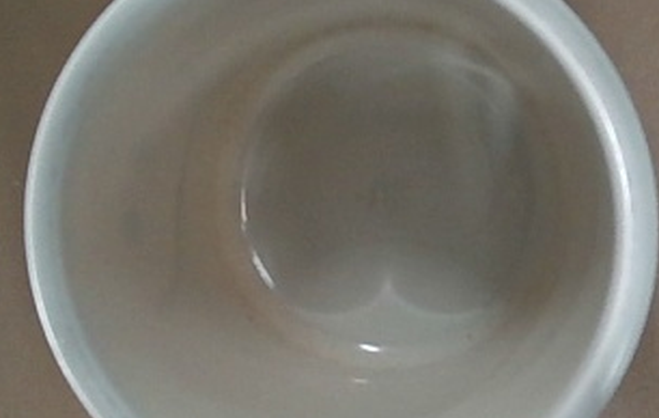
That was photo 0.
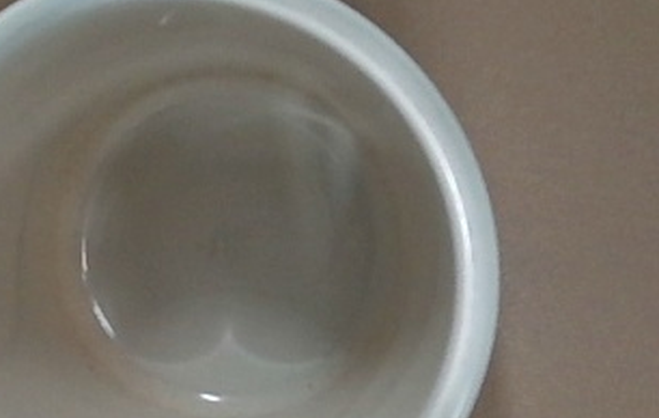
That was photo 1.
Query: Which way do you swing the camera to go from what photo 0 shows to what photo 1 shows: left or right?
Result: Right.
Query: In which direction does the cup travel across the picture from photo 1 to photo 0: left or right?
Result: Right.
